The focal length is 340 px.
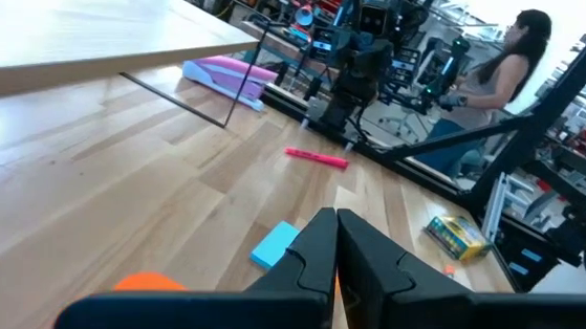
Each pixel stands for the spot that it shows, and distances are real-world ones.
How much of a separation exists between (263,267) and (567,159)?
84.1cm

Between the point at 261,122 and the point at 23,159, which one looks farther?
the point at 261,122

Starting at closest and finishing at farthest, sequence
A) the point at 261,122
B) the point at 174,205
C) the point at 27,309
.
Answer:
the point at 27,309 → the point at 174,205 → the point at 261,122

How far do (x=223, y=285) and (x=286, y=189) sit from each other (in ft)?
0.67

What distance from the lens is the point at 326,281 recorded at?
0.203 ft

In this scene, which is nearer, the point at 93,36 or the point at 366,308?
the point at 366,308

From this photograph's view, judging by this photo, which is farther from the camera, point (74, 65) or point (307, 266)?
point (74, 65)

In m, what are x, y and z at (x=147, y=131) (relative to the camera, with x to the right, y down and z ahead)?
(-0.188, -0.043, 0.449)

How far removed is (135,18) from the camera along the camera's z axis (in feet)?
1.00

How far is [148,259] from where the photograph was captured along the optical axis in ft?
0.93

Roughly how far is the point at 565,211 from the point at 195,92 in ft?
2.81

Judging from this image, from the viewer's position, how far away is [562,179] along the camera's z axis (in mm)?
763

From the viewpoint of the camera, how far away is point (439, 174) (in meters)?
0.81

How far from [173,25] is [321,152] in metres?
0.38

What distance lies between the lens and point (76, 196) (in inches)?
12.08

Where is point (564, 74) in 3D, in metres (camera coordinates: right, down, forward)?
(0.507, -0.168, 0.603)

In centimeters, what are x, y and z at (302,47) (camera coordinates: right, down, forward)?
(5.4, -63.5, 184.8)

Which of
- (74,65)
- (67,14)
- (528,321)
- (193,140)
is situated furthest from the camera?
(193,140)

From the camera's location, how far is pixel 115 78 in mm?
544

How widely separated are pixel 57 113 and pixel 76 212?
0.549 ft

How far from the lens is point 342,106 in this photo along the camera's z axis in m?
0.73

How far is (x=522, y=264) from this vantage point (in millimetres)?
761

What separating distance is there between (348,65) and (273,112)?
19.2cm
